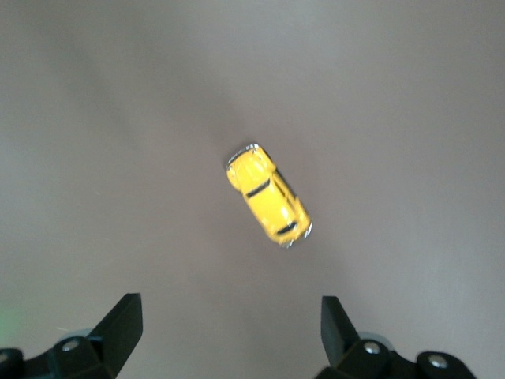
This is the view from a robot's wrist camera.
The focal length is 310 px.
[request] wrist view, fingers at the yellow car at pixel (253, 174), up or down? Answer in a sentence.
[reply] It has to go up to point at the yellow car.
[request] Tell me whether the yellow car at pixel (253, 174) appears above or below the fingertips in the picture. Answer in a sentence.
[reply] The yellow car at pixel (253, 174) appears above the fingertips in the picture.
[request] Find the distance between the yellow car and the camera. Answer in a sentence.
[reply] The depth is 30.1 centimeters.
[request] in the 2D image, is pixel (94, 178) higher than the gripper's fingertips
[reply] Yes.
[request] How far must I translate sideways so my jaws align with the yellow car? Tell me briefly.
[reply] Estimate: 1.1 centimeters to the right.
